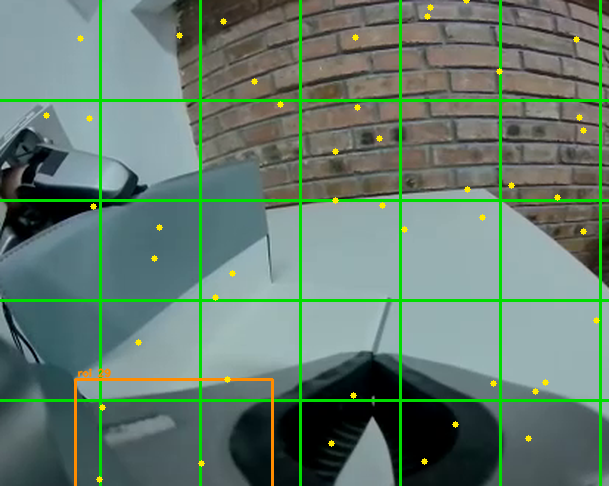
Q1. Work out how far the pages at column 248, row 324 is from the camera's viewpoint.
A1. 23.7 cm

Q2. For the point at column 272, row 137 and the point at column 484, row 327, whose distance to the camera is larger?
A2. The point at column 272, row 137

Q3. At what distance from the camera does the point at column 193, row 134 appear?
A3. 66.1 cm

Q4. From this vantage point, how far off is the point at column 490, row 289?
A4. 17.6 cm

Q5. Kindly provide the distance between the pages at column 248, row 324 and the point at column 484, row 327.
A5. 23.2 cm

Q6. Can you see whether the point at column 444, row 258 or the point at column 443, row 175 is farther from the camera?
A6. The point at column 443, row 175

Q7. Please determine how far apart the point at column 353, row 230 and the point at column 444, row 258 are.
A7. 17.9 cm

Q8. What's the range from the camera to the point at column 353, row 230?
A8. 39.6 cm

